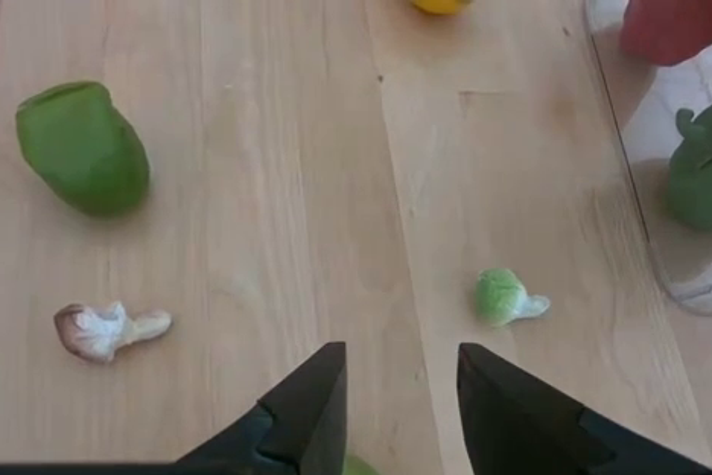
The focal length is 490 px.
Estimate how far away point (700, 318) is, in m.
0.269
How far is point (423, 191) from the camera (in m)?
0.257
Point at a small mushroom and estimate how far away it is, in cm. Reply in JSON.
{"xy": [108, 329], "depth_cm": 18.5}
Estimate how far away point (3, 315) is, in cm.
19.6
